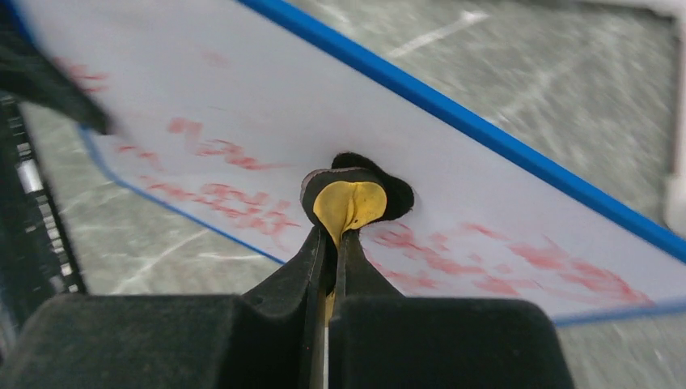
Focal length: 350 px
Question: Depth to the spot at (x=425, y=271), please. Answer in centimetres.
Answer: 20.4 centimetres

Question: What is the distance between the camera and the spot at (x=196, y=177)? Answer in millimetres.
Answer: 211 millimetres

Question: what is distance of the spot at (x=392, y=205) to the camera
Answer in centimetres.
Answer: 15.7 centimetres

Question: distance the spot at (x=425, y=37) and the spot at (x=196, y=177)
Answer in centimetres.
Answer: 23.9 centimetres

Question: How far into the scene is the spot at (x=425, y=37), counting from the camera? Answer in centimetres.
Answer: 32.4 centimetres

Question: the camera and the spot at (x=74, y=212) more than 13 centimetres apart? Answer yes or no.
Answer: yes

